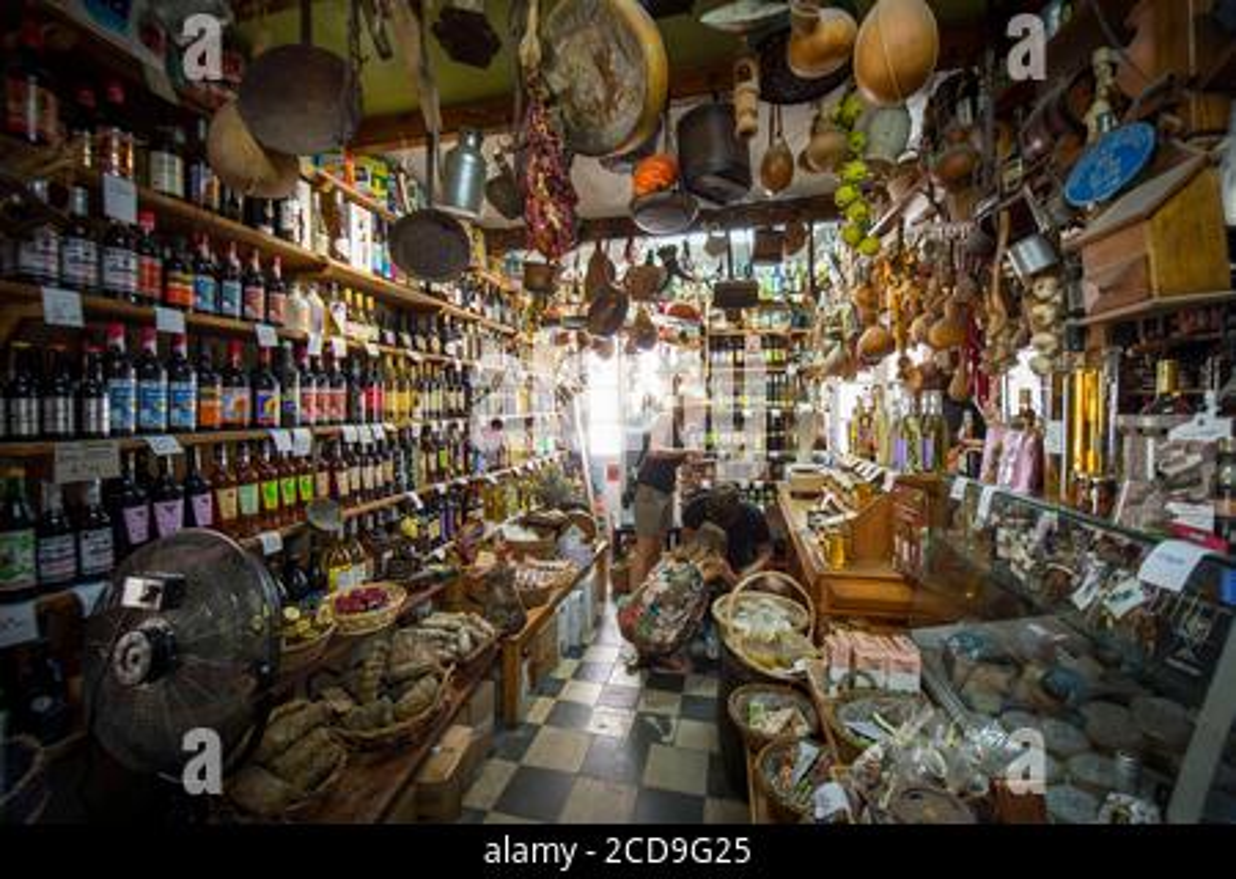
To grasp the bottle of liqueur at x=56, y=542, what opening width is needed? Tell me briefly.
Maybe 0.3 feet.

Figure out the length of the bottle of liqueur at x=56, y=542. Tell me briefly.
Looks like 0.8 feet.

I'd like to know the distance between the hanging cooking pot at x=712, y=155 and the wicker basket at x=399, y=726. Tell me briefly.
About 6.4 feet.

